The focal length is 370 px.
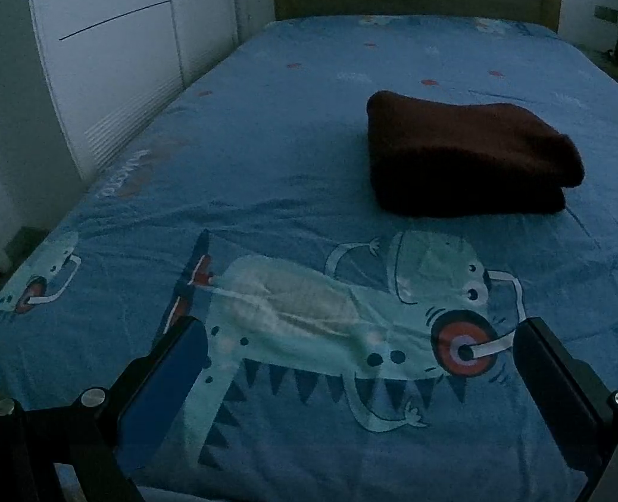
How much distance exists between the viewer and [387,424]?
0.206 metres

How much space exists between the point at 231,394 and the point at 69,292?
214mm

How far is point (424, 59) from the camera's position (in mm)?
812

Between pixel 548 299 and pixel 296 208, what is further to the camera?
pixel 296 208

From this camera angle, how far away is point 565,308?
24.7cm

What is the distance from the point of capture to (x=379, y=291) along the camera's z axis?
283 millimetres

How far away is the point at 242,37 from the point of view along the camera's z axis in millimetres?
1820

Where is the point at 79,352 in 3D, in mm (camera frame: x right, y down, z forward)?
(-199, 91, 261)

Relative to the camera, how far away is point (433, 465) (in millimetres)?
183

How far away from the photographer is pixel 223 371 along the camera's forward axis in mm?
243

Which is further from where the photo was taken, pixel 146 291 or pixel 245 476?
pixel 146 291

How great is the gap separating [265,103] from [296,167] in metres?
0.241

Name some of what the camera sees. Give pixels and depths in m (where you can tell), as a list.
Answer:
- dark red knit garment (465, 157)
- blue cartoon bedsheet (296, 193): 0.395 m

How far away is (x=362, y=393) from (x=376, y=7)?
1.878 m

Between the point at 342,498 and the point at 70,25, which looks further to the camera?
the point at 70,25

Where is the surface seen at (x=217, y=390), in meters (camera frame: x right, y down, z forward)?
(-0.064, 0.096, 0.233)

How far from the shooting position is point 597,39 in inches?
51.06

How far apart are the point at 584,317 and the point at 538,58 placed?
1.055 m
